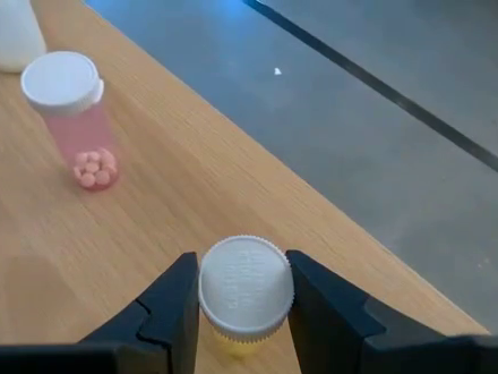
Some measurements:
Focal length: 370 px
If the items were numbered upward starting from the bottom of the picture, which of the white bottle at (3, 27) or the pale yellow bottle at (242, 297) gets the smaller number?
the pale yellow bottle
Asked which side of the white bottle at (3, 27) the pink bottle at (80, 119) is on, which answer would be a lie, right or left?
left
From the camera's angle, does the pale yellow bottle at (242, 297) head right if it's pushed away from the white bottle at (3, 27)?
yes
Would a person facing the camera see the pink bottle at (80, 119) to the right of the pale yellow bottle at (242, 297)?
yes
